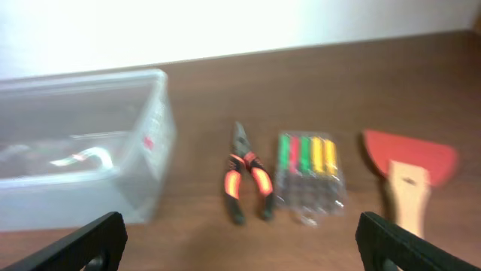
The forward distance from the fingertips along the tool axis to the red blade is 184 millimeters.
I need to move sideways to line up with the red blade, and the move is 225 millimeters right.
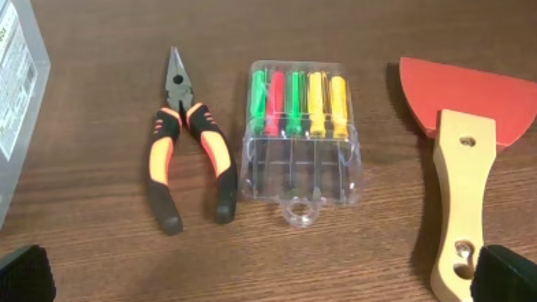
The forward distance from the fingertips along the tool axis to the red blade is 226 millimeters.
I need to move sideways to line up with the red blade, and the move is 132 millimeters right.
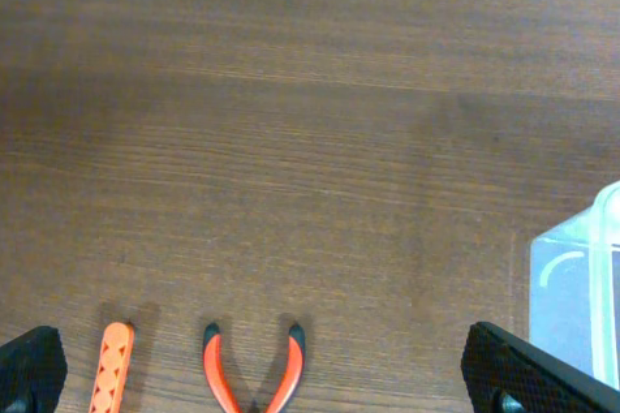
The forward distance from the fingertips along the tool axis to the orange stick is 158 millimeters.
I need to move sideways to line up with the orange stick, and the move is 107 millimeters left.
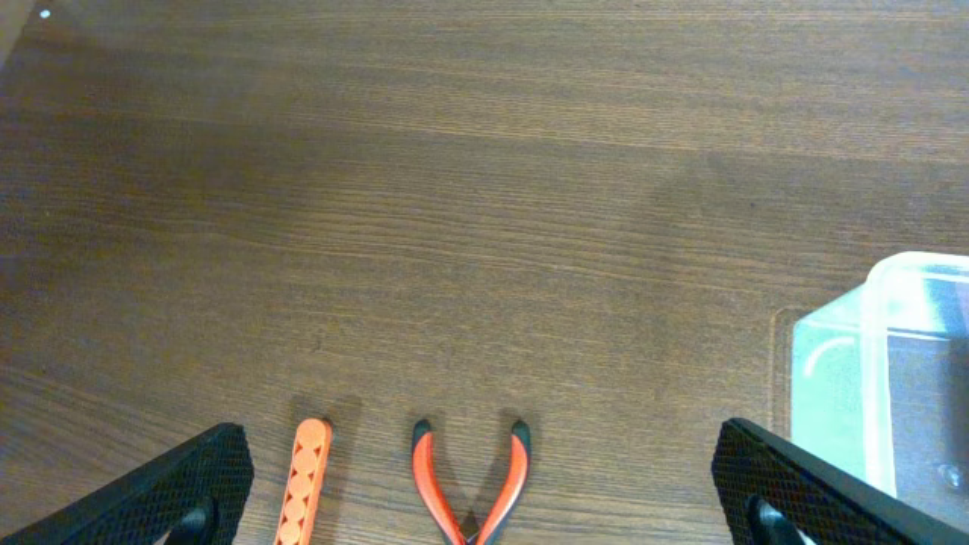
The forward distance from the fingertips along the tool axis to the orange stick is 158 millimeters.
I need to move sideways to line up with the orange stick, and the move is 107 millimeters left.
